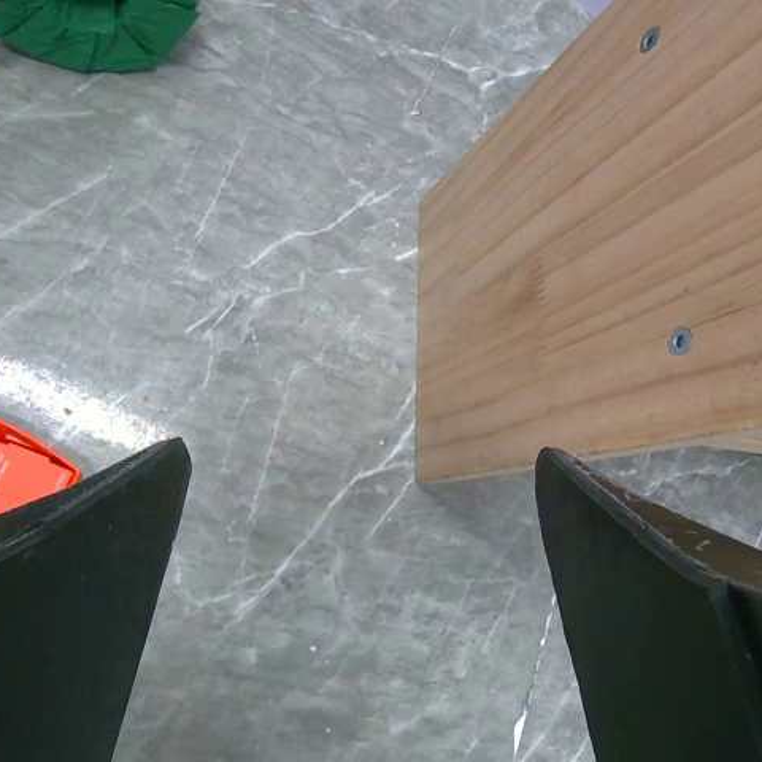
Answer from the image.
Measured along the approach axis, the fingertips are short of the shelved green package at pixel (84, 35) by 281 mm.
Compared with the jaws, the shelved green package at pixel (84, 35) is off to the left.
